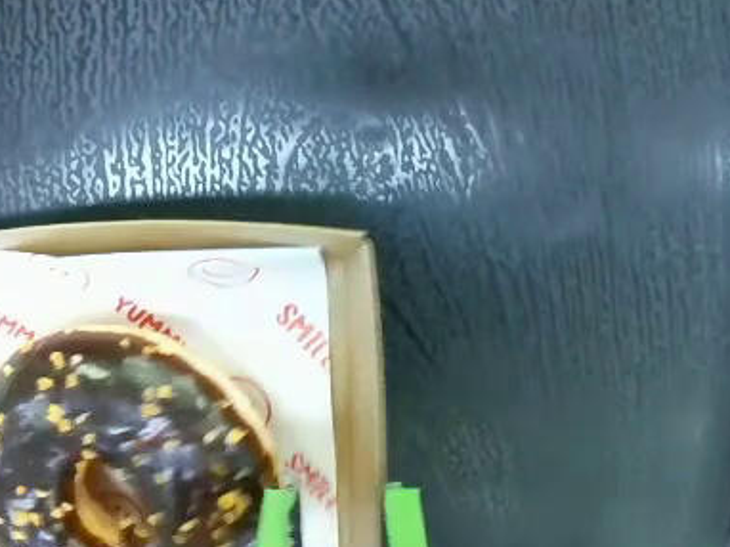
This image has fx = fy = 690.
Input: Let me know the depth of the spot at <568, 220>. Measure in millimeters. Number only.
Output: 193
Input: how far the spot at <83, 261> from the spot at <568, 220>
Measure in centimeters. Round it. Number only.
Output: 13
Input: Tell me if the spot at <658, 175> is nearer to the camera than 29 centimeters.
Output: yes
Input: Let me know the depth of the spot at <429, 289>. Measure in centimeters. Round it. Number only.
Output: 20
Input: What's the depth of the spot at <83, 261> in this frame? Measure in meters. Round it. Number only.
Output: 0.15
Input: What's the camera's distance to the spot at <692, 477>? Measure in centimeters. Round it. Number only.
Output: 21
